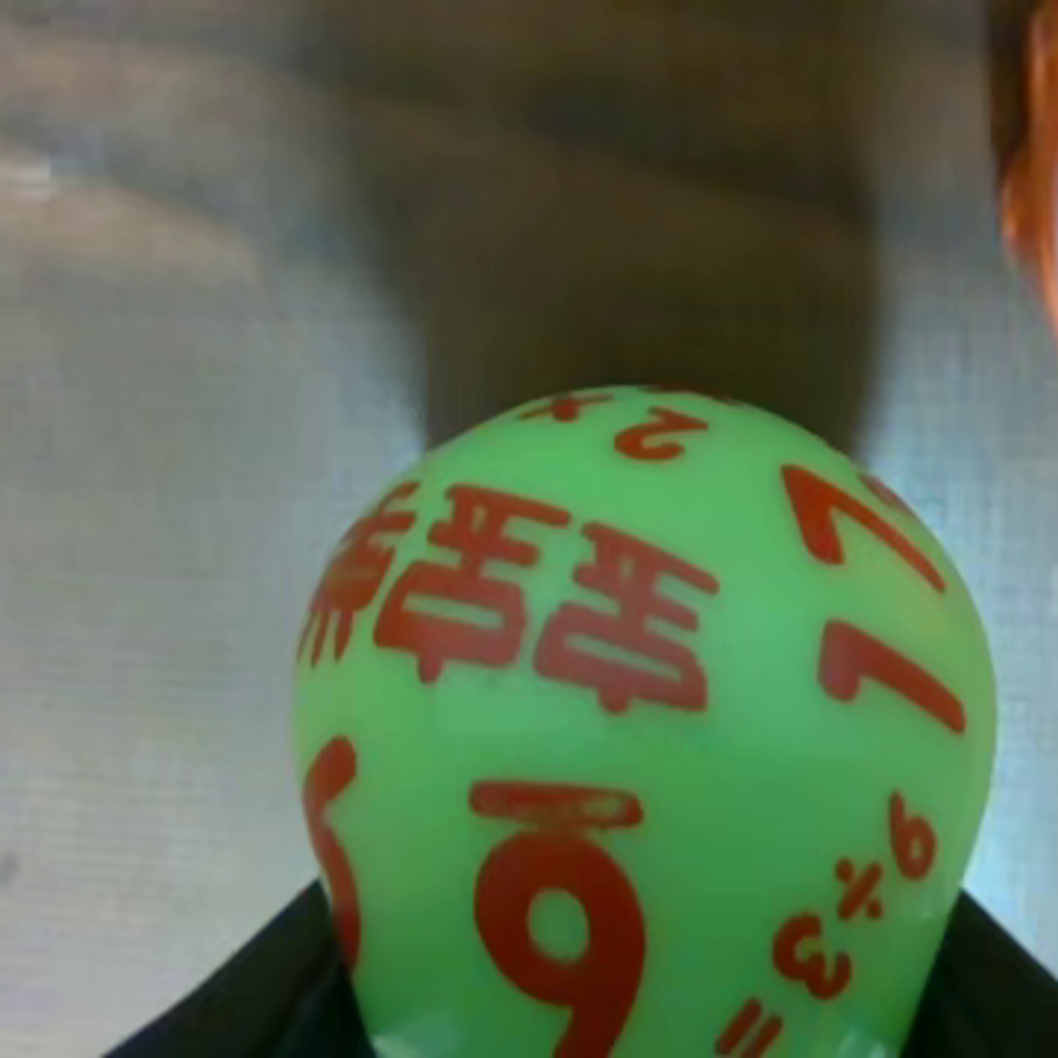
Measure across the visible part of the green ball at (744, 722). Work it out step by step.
Real size: about 5.5 cm
Edge pixels: (298, 722), (994, 722)
Size in the image = 994 - 298 = 696 px
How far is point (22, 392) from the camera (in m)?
0.11
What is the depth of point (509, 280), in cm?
10.3
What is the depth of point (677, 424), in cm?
7.8
